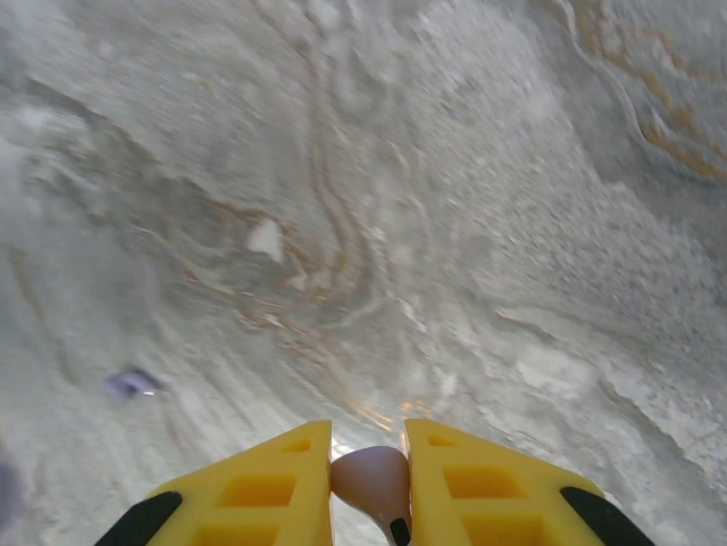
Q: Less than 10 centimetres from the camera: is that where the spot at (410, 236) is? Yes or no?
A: No
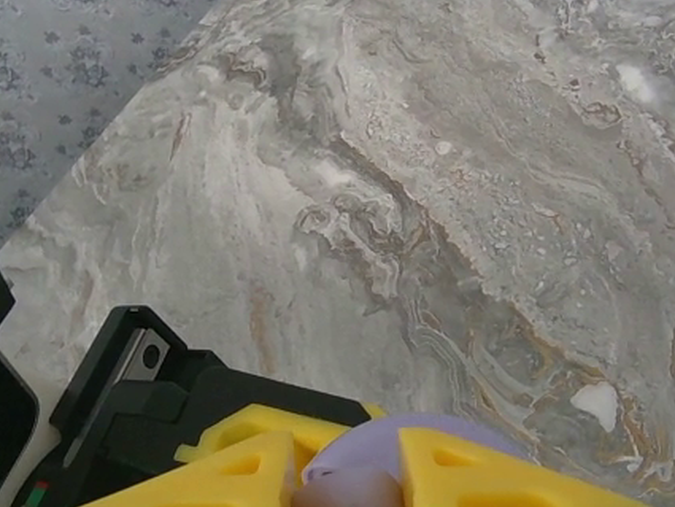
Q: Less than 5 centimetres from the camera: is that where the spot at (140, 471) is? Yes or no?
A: No
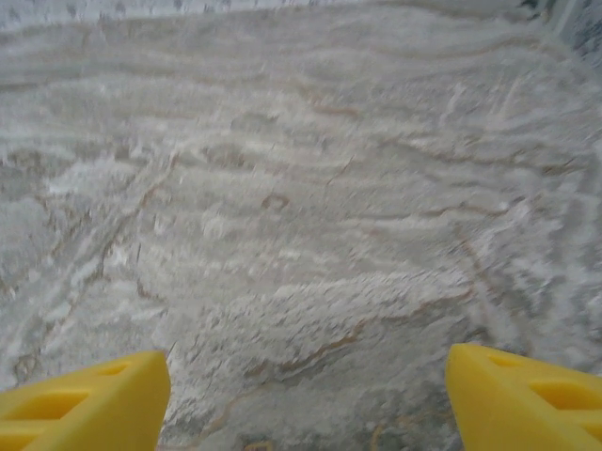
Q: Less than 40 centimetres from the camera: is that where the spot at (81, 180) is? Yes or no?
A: Yes
